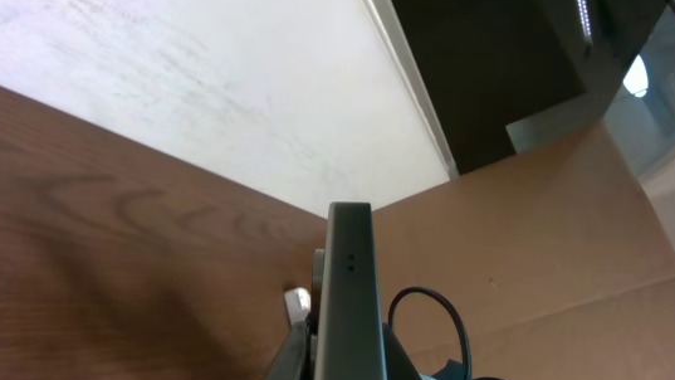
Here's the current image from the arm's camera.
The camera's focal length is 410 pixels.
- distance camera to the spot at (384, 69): 58.2 centimetres
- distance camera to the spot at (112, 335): 42.6 centimetres
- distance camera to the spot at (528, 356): 95.9 centimetres
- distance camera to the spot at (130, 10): 38.5 centimetres
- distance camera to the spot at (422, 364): 105.6 centimetres
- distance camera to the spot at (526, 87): 79.8 centimetres
